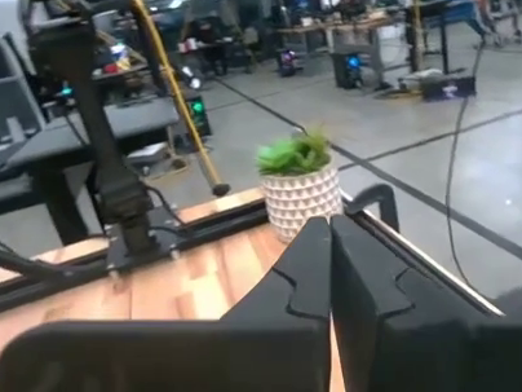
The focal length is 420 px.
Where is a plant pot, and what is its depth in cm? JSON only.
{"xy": [301, 197], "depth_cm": 67.1}
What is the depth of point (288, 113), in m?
5.158
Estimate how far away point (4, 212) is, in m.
1.108
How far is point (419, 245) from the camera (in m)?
2.122
